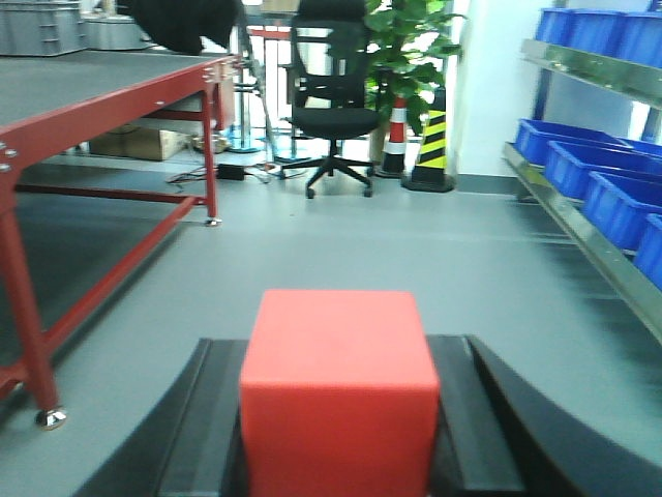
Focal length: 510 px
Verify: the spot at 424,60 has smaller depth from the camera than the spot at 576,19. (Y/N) N
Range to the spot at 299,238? 2.52 m
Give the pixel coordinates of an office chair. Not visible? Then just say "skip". 331,104
